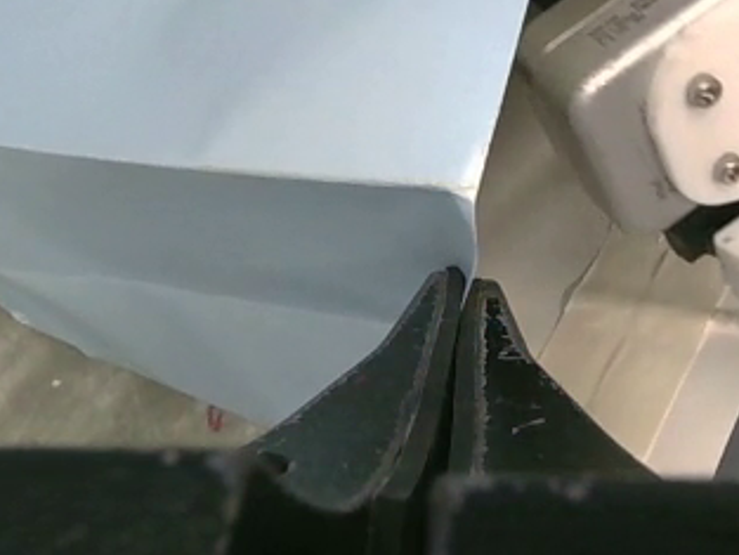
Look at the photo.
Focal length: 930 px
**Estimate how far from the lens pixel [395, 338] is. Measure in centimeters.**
11.4 cm or so.

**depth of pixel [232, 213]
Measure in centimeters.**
Close to 16.6 cm.

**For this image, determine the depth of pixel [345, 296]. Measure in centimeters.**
About 16.8 cm.

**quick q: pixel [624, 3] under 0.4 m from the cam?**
Yes

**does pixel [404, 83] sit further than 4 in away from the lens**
Yes

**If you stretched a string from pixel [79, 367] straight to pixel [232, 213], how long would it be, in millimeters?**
About 227 mm, straight-line.

